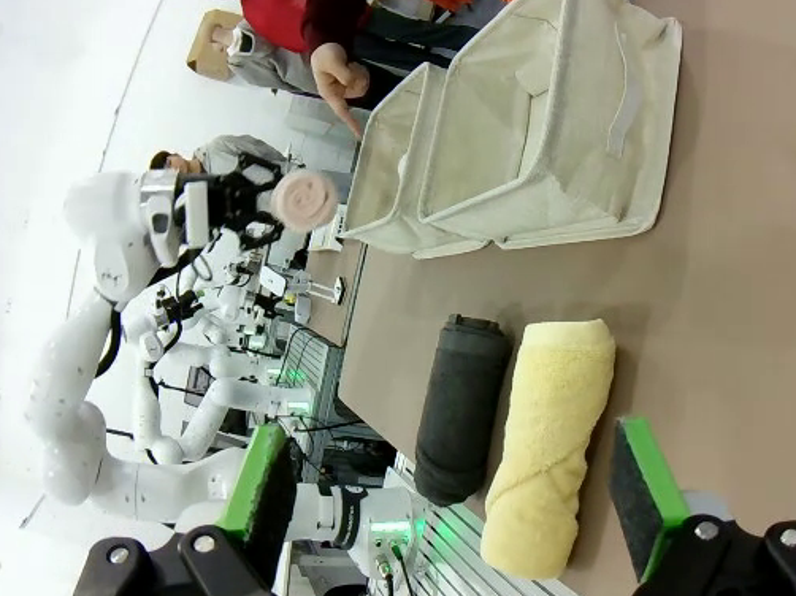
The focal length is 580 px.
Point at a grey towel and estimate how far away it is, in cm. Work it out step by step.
Location: (459, 409)
Edge pixels: (440, 506), (480, 318)
Size in the image = √((480 − 440)² + (506 − 318)²) = 192 px
Actual size ≈ 21.3 cm
Distance = focal length × actual size / size in the image = 580 × 21.3 / 192 = 64.3 cm
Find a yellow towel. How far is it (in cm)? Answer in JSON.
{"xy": [547, 441], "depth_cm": 44.0}
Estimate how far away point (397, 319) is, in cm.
104.2
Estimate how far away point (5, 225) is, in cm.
337.0
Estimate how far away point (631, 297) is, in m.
0.49
